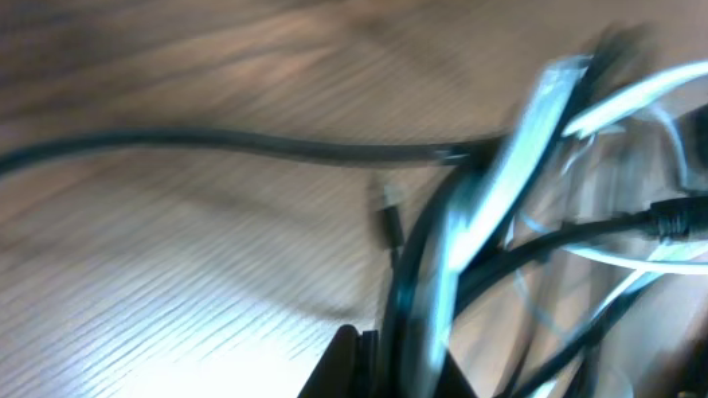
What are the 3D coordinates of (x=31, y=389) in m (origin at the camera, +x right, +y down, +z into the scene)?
(-0.118, 0.070, 0.170)

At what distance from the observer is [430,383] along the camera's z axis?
67mm

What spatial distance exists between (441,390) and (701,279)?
470 mm

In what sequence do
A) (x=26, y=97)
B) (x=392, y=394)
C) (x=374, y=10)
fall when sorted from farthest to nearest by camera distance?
(x=374, y=10) > (x=26, y=97) > (x=392, y=394)

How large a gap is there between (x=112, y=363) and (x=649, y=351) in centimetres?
39.7

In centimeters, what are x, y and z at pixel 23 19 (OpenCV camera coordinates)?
(-12.1, -6.6, 16.9)

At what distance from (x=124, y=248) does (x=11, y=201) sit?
0.040 m

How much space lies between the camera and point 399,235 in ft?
0.794

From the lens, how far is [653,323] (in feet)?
1.179

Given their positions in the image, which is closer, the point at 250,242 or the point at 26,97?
the point at 26,97

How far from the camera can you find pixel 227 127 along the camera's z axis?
0.661 feet

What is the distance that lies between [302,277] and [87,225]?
92 millimetres

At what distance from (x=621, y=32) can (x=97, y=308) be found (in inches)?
15.85

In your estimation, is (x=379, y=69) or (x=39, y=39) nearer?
(x=39, y=39)

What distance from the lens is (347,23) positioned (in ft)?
0.751

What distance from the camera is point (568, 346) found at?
30.8cm

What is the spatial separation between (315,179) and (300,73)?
53 millimetres

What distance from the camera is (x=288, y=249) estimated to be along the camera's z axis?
21.4cm

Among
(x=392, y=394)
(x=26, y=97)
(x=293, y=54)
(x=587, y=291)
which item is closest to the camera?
(x=392, y=394)

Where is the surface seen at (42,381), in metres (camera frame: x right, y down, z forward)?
(-0.115, 0.068, 0.171)

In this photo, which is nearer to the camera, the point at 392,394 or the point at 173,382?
the point at 392,394

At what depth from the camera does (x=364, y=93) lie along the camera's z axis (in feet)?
0.765

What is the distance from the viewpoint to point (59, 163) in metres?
0.173
